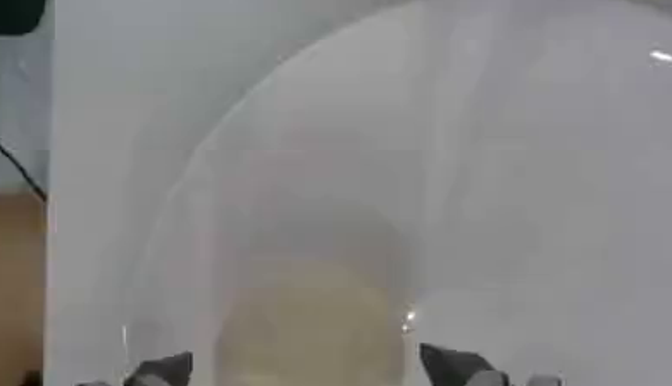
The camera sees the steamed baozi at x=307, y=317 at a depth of 23.8 centimeters.
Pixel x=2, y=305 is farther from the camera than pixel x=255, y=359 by 73.3 centimeters.
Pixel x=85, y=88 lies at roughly 24.6 centimeters from the camera.
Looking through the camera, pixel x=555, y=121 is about 23.8 centimeters away.
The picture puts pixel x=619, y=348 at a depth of 25.1 centimeters.
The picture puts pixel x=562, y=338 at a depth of 25.0 centimeters.
